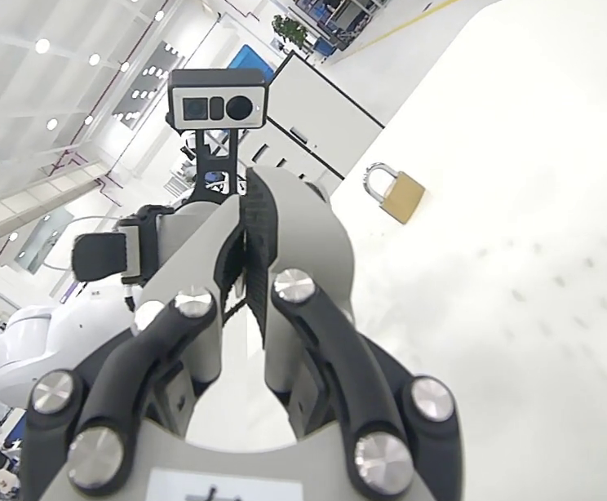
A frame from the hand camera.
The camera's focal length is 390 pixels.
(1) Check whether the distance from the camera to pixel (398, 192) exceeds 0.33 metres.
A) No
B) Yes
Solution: B) Yes
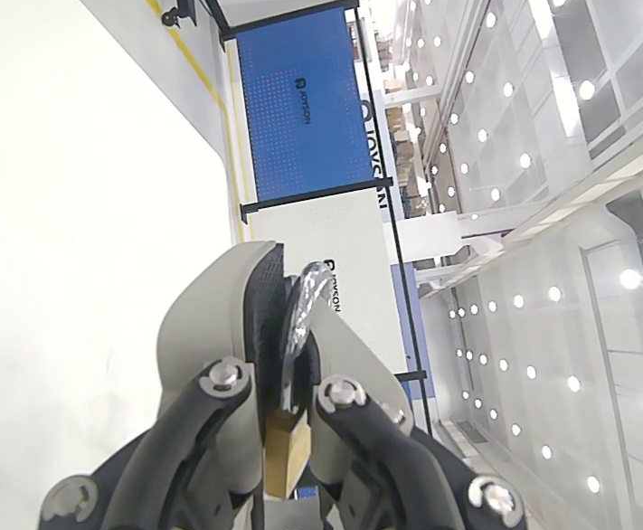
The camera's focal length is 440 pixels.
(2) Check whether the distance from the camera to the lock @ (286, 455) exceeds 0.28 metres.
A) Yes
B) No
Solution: B) No
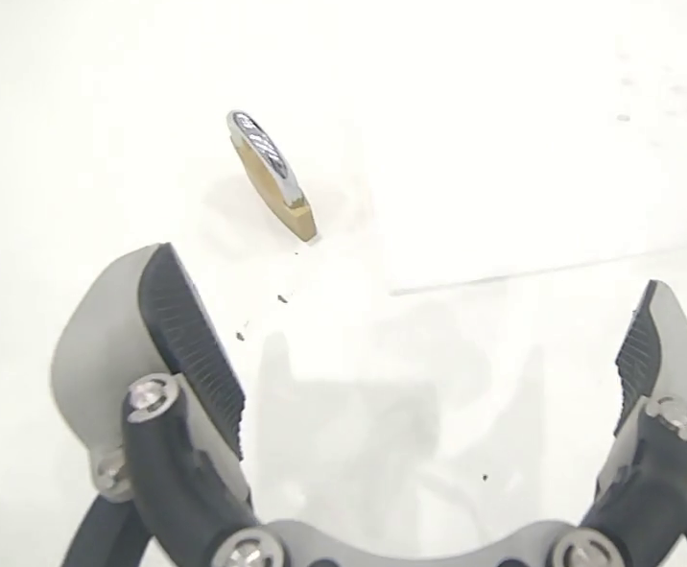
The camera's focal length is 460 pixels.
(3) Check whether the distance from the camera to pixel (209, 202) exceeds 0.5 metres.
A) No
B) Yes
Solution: A) No
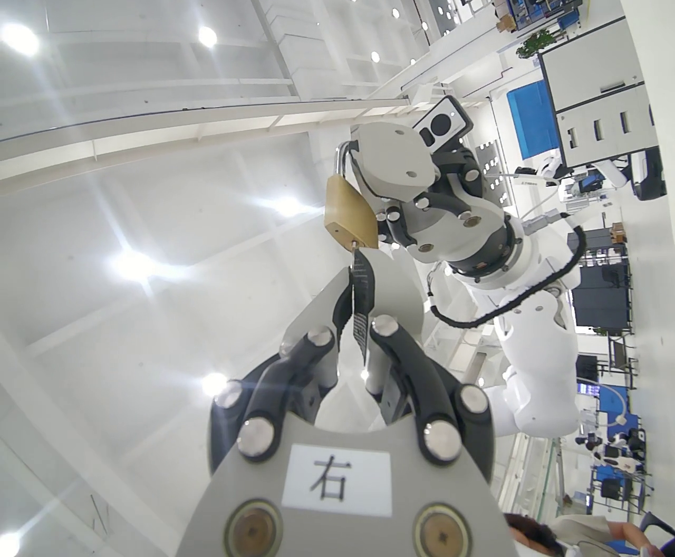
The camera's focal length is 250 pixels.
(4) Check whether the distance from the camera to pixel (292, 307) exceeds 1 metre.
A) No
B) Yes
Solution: B) Yes
